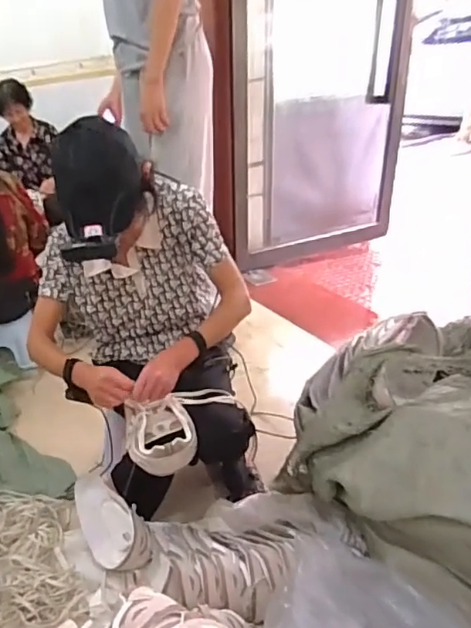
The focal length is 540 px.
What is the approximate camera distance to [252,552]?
3.339 feet

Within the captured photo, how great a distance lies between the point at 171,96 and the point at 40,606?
5.124 ft

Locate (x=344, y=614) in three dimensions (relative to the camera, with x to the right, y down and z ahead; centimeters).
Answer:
(16.0, 45.1, 76.3)

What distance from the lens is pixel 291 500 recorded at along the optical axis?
49.86 inches

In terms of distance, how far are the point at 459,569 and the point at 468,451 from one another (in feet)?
0.613

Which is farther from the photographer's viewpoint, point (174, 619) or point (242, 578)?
point (242, 578)

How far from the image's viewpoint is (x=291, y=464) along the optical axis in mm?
1205

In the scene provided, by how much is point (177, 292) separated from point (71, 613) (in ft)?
2.491

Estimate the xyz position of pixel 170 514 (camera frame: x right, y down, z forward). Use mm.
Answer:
(-182, 554, 1385)

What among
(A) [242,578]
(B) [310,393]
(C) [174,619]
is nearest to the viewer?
(C) [174,619]

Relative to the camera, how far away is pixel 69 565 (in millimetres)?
1115

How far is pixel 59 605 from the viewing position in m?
1.026

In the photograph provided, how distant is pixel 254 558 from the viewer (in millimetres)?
1000

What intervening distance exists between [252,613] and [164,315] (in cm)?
68.3

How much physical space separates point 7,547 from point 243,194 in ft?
7.164

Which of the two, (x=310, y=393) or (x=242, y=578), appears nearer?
(x=242, y=578)

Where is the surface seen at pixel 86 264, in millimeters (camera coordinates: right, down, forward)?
(-345, -99, 1218)

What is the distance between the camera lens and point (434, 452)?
83.8 centimetres

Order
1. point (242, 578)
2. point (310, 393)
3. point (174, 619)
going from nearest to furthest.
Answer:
1. point (174, 619)
2. point (242, 578)
3. point (310, 393)

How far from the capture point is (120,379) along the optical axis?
1.042 meters

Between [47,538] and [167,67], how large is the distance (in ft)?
4.800

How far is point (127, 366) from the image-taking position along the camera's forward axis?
133.0 cm
